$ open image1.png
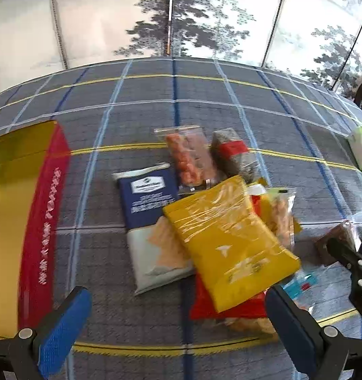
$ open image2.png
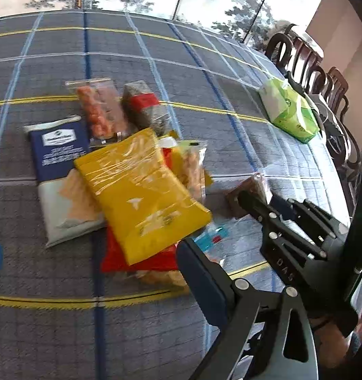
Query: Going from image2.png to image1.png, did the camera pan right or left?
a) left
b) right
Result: a) left
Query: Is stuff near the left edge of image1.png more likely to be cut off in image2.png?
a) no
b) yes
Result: b) yes
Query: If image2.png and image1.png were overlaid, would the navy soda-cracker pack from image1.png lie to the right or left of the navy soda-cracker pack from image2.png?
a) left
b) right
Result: b) right
